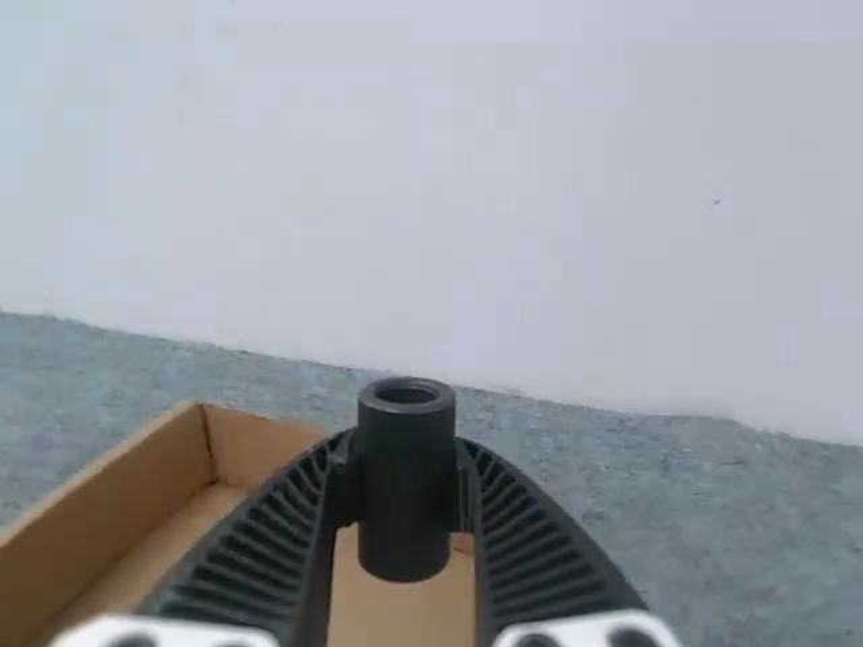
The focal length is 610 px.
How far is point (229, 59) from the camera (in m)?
0.33
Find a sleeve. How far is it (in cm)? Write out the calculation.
Position in the image: (406, 500)
Edge pixels: (358, 479), (457, 479)
Size in pixels = 457 − 358 = 99 px
Real size ≈ 2.0 cm
Distance from the camera = focal length × real size ÷ size in pixels = 610 × 2.0 ÷ 99 = 12.3 cm
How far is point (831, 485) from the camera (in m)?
0.36
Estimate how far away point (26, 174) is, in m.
0.38
